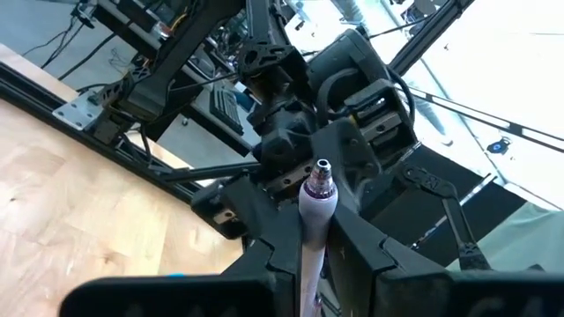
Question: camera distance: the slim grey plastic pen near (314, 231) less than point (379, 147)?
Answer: yes

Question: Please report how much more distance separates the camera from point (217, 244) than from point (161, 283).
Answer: ~0.553 m

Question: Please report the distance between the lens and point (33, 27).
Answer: ~2.517 m

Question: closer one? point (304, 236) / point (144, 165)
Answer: point (304, 236)

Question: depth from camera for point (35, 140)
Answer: ~0.443 m

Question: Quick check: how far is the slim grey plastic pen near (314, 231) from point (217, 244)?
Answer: ~0.538 m

